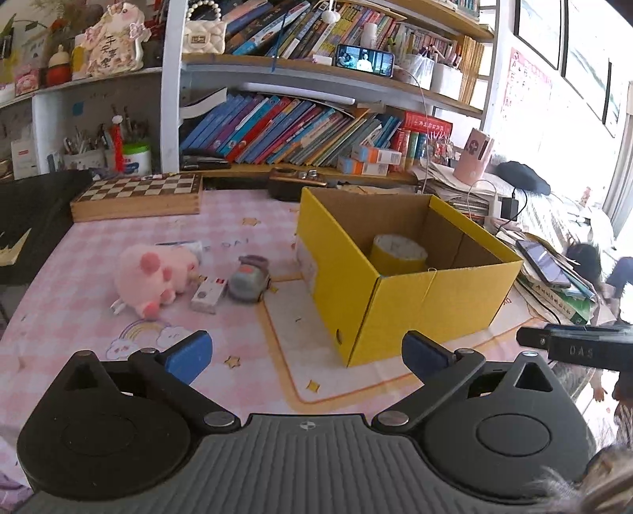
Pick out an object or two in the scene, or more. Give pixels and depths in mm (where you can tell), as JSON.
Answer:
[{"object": "dark keyboard", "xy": [28, 222]}, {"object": "wooden chessboard box", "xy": [139, 196], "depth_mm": 504}, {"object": "small white carton", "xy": [209, 295], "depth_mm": 345}, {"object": "yellow cardboard box", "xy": [415, 301], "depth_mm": 266}, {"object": "grey toy car", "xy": [249, 279], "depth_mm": 351}, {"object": "pink plush pig", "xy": [152, 277], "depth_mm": 294}]

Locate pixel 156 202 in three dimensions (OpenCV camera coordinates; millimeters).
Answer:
(-293, -120, 519)

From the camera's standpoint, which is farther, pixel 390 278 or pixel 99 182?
pixel 99 182

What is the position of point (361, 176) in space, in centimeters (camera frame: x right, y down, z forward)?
(15.9, -24.8, 80.8)

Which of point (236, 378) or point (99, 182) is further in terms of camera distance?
point (99, 182)

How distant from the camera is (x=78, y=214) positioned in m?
0.472

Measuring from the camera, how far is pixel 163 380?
2.91 inches

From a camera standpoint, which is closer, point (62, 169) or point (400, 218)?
point (400, 218)

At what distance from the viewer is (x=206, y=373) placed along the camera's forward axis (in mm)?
269

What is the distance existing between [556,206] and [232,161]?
1787 millimetres

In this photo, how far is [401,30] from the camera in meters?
0.633

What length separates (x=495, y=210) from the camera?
698 mm

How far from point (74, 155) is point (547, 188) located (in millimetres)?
2024

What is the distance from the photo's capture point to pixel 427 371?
0.350ft

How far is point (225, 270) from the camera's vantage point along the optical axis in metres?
0.419

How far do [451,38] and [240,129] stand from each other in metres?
0.774

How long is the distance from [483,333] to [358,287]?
0.241 metres

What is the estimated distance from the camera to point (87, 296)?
32.1 centimetres
